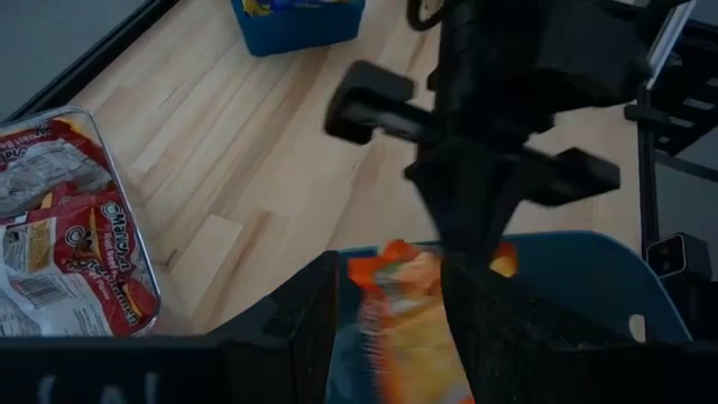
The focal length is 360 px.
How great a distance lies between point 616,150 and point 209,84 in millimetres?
580

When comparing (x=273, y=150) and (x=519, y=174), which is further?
(x=273, y=150)

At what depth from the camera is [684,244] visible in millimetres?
358

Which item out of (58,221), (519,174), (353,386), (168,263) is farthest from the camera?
(168,263)

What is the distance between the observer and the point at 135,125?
17.73 inches

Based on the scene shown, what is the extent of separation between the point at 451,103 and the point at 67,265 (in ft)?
0.961

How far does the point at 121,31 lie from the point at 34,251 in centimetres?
39.3

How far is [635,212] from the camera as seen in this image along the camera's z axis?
461mm

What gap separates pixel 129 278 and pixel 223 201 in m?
0.145

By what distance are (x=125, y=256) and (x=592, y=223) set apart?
0.502m

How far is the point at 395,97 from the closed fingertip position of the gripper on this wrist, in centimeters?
10.7

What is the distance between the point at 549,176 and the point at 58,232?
349mm

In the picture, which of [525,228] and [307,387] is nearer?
[307,387]

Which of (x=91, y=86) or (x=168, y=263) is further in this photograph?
(x=91, y=86)

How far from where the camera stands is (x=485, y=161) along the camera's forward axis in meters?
0.202

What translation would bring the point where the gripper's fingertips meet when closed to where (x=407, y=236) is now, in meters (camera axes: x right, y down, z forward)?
(0.042, 0.016, 0.304)

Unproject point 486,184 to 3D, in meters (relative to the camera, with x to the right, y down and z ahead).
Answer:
(0.070, -0.012, 0.202)

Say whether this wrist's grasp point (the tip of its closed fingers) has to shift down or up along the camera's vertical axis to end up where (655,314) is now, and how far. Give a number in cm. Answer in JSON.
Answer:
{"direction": "down", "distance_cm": 6.1}

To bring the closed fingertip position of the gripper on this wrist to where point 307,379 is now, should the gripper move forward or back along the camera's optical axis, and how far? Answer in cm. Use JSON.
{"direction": "back", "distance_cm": 4.0}

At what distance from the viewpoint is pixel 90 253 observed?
11.01 inches

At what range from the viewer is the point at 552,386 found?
56mm

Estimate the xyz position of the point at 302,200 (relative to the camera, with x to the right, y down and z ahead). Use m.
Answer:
(-0.069, -0.006, 0.423)

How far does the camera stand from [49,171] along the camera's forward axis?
30.7cm

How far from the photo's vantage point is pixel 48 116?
31.3 centimetres

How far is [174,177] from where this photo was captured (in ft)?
1.377

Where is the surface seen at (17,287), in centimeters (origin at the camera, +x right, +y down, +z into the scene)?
(-23.6, 5.6, 24.7)

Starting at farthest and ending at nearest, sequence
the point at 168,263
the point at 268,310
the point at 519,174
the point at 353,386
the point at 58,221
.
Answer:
the point at 168,263 → the point at 353,386 → the point at 58,221 → the point at 519,174 → the point at 268,310
